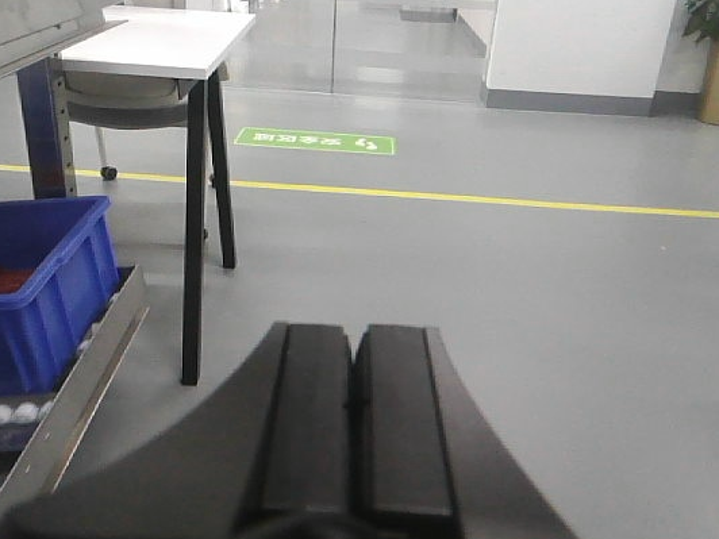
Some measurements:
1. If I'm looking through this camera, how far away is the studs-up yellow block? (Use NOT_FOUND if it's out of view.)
NOT_FOUND
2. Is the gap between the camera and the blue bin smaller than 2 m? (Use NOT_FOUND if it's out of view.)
yes
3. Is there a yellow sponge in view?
no
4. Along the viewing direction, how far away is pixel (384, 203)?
2.64 m
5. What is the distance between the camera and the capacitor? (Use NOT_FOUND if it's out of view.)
NOT_FOUND
